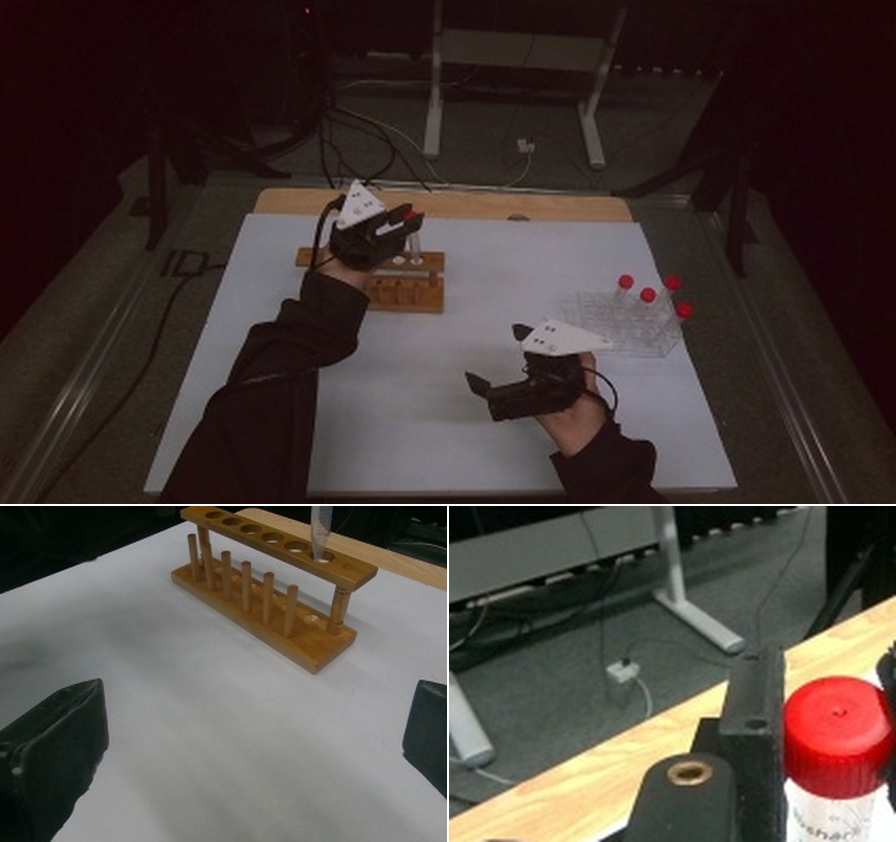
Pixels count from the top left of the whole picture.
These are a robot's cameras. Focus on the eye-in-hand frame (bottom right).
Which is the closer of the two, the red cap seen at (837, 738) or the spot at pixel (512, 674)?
The red cap seen at (837, 738).

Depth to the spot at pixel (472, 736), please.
Approx. 1436 millimeters.

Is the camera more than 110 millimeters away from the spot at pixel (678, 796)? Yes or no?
No.

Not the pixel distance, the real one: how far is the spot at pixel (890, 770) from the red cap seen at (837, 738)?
Approx. 12 millimeters.

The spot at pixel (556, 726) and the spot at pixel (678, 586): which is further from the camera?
The spot at pixel (678, 586).

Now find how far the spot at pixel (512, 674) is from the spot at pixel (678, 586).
Approx. 575 millimeters.

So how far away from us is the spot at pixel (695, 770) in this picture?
Approx. 72 millimeters.

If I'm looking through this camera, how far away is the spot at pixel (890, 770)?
Approx. 82 millimeters.

